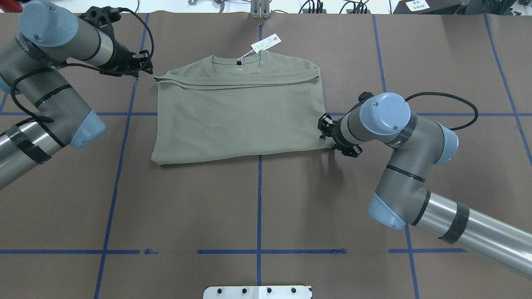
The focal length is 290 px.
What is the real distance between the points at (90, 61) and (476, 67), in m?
1.13
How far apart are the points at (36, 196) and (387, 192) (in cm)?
89.5
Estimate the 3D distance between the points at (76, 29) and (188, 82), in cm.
41.0
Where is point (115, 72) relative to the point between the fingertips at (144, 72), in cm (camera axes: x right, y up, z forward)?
-1.0, -3.6, -13.5
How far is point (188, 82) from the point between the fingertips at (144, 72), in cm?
14.4
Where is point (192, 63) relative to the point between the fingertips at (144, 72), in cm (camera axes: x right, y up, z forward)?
9.7, 6.9, 14.7
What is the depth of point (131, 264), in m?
0.74
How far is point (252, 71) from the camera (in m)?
0.94
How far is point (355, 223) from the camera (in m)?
0.79
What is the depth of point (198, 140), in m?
0.84
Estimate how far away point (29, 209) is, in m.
0.79
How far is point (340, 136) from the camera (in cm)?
66.8
